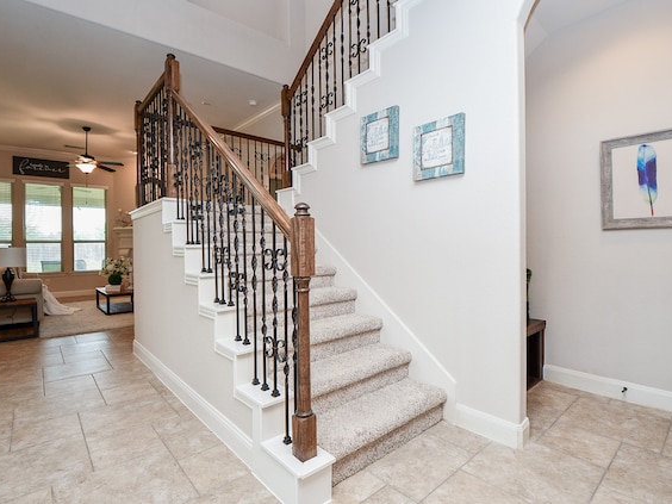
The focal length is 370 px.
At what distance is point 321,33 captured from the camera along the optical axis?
136 inches

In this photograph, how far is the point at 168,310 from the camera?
289cm

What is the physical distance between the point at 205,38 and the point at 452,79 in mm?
3416

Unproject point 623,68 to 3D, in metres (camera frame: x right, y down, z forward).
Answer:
(2.10, -1.34, 2.71)

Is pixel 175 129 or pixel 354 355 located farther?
pixel 175 129

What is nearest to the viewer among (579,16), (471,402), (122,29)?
(471,402)

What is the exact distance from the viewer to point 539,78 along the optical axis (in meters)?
3.17

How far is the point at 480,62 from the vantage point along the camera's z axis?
223 centimetres

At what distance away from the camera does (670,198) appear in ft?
8.23

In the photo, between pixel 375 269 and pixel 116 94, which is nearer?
pixel 375 269

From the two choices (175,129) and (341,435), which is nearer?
(341,435)

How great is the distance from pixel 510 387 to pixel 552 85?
2512mm

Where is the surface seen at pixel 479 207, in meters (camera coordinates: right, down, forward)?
(0.88, -0.27, 2.25)

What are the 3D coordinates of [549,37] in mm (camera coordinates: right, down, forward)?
(1796, -1801, 3103)

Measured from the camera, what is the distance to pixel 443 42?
2427mm

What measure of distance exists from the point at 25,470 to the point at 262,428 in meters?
1.26

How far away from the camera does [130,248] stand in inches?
338

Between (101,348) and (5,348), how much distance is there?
1084 millimetres

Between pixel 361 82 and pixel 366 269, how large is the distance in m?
1.52

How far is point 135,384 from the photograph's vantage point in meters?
3.02

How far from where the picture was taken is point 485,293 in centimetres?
223

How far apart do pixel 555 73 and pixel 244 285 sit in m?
3.05

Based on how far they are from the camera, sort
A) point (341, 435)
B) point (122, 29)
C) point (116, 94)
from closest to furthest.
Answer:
point (341, 435), point (122, 29), point (116, 94)
